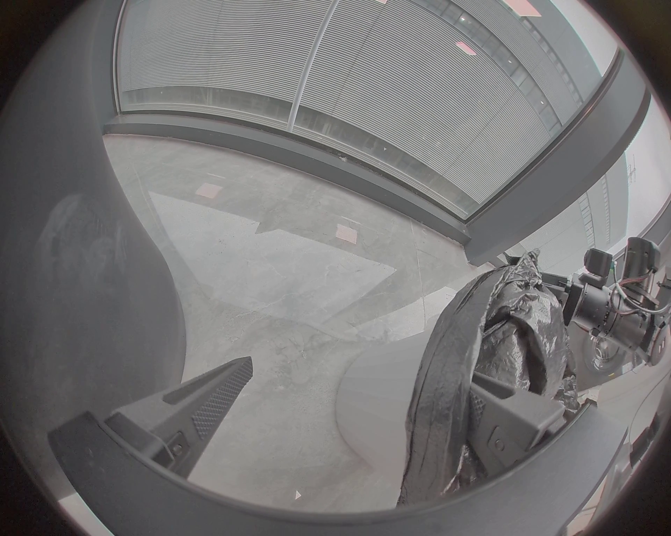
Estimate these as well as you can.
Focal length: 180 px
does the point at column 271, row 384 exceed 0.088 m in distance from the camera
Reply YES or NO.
YES.
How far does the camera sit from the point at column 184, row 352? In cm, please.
17.3 cm.
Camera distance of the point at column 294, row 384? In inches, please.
8.3 in.
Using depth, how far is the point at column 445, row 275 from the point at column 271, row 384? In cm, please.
49.6 cm.
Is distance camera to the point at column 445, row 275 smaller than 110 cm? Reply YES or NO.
YES.
